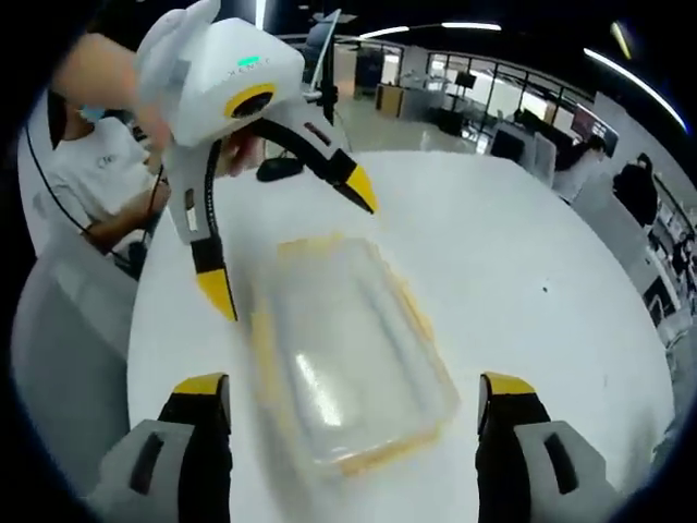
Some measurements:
Tell me how far into the scene the spot at (218, 385) sits, measured from the camera.
A: 4 centimeters B: 8 centimeters
B
Tell me how far into the scene the spot at (231, 206) sits, measured from the camera.
A: 24 centimeters B: 55 centimeters C: 36 centimeters D: 16 centimeters
C
Tell me how far into the scene the spot at (353, 109) sits, measured from the camera.
A: 584 centimeters B: 402 centimeters
B
Tell me how far into the scene the spot at (463, 376) sits, measured from the camera.
A: 20 centimeters B: 41 centimeters C: 85 centimeters D: 10 centimeters
A
